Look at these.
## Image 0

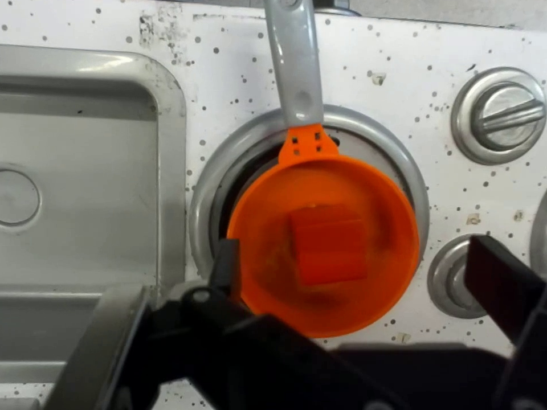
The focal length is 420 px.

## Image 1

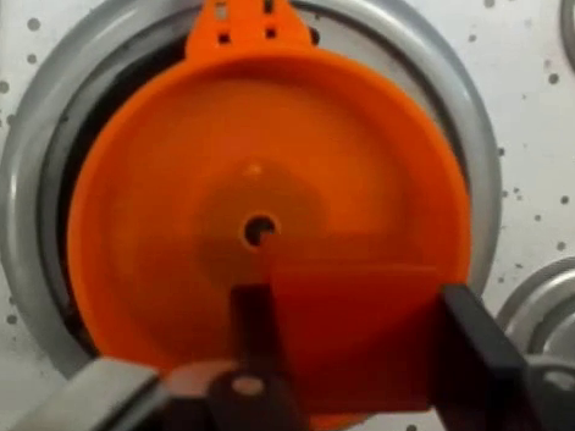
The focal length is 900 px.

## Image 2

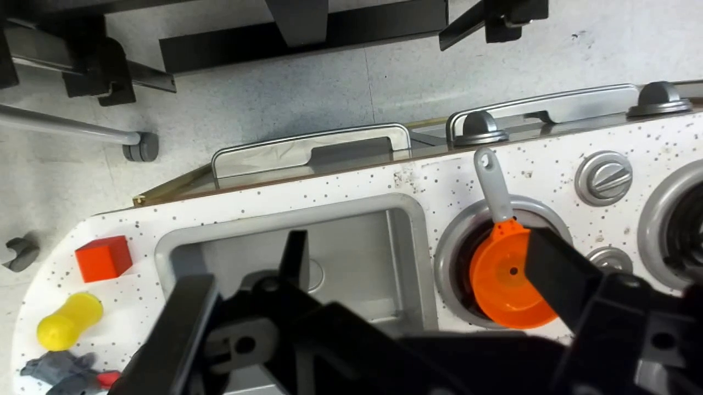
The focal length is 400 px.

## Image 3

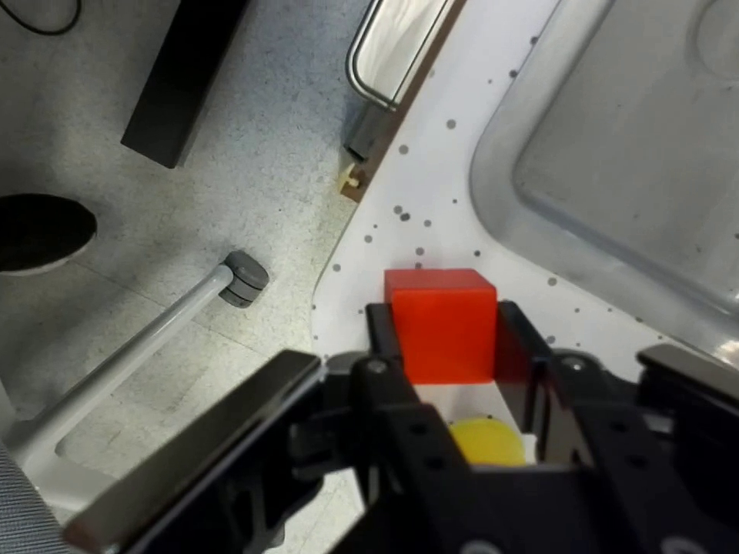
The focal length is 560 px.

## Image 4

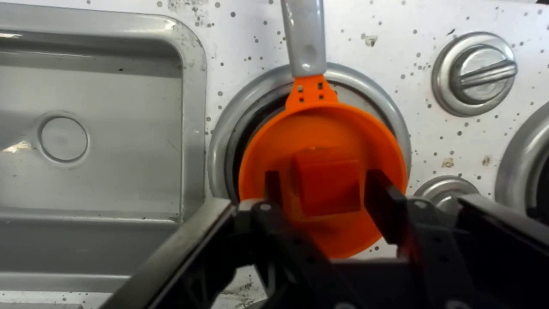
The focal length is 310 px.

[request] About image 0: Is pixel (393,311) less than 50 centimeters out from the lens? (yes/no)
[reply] Yes.
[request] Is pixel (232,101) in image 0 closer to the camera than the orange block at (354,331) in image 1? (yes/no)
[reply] No.
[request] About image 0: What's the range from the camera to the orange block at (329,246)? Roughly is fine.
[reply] 19 centimeters.
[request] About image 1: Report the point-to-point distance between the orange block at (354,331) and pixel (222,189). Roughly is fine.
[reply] 7 centimeters.
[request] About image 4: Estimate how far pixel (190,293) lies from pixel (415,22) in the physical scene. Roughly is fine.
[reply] 20 centimeters.
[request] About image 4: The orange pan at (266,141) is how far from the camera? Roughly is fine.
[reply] 17 centimeters.
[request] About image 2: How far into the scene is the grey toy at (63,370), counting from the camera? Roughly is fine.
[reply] 39 centimeters.
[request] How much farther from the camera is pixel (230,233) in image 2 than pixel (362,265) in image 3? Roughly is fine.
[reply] 18 centimeters.
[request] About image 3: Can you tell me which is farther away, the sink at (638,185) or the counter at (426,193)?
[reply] The sink.
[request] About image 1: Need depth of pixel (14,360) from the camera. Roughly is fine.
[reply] 25 centimeters.
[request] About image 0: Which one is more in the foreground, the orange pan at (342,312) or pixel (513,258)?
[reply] Pixel (513,258).
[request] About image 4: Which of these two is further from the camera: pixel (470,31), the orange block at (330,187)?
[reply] Pixel (470,31).
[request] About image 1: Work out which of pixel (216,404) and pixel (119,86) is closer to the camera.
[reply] Pixel (216,404).
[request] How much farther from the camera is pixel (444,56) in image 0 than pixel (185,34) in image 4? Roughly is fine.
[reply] 4 centimeters.
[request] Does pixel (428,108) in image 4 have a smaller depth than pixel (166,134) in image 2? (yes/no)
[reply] Yes.
